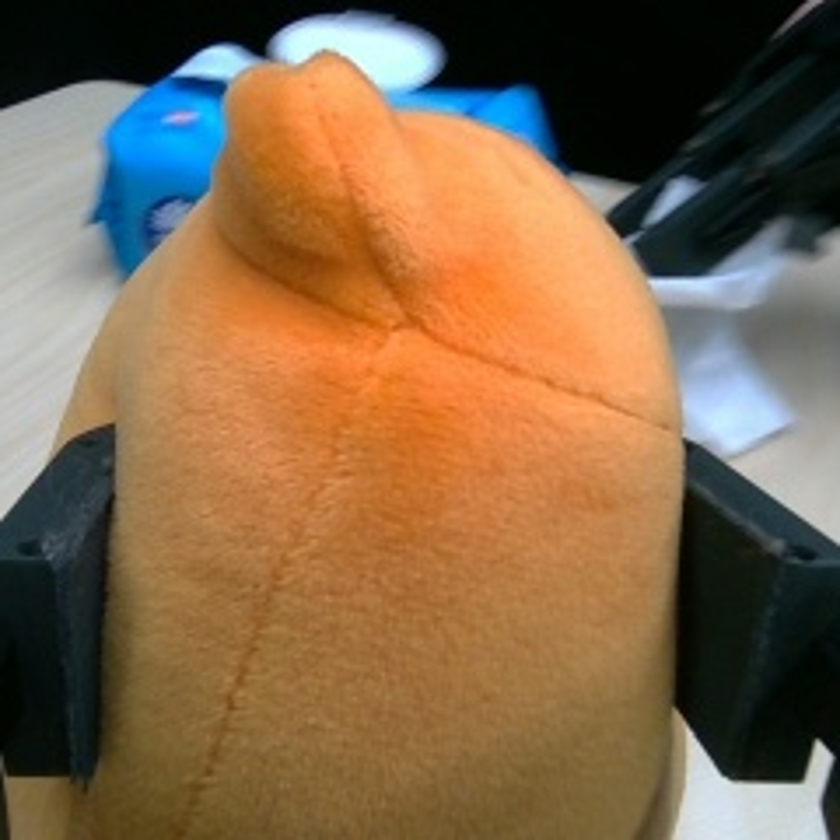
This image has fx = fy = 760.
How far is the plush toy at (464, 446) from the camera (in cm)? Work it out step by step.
Real span ≈ 5.4 cm
Edges: (120, 446), (680, 446)
Span in pixels = 680 − 120 = 560 px
Distance = focal length × real span ÷ span in pixels = 760 × 5.4 ÷ 560 = 7.3 cm
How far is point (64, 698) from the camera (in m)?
0.069
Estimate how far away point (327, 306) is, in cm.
7.0
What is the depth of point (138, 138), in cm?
31.9
